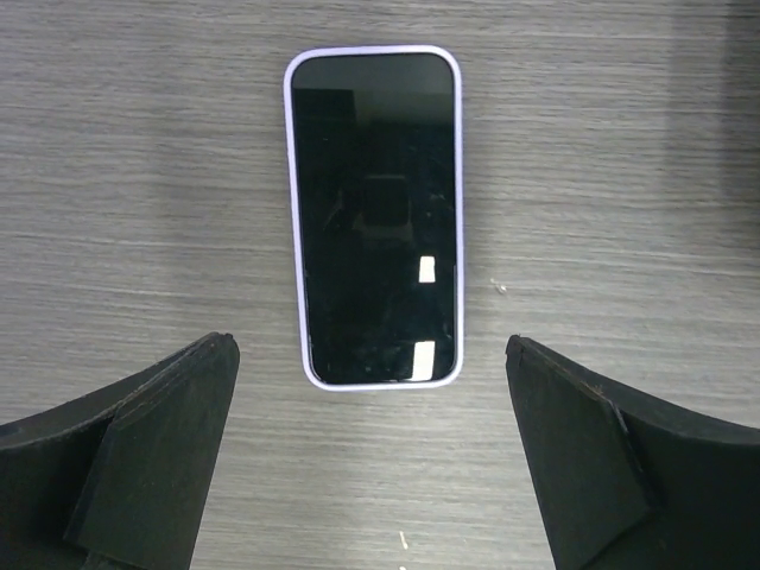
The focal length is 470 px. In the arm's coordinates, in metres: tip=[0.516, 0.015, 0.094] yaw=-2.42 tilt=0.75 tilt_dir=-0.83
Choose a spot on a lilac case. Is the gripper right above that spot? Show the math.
Lilac case: pixel (377, 226)
Where the gripper would land: (375, 307)
Offset right in the image ≈ 0.000 m
Offset up in the image ≈ 0.037 m
Image right, in the arm's axes = (cos(yaw), sin(yaw)) = (cos(-2.42), sin(-2.42)) = (-0.751, -0.661)
Image up, in the arm's axes = (-sin(yaw), cos(yaw)) = (0.661, -0.751)
Move = offset right × image right + offset up × image up = 0.000 × (-0.751, -0.661) + 0.037 × (0.661, -0.751) = (0.024, -0.028) m
New position = tip + move = (0.516, 0.015) + (0.024, -0.028) = (0.540, -0.013) m
Distance to move = √(0.024² + (-0.028)²) = 0.037 m
Lined up (within 0.02 m)? 0.037 ≥ 0.02, so no
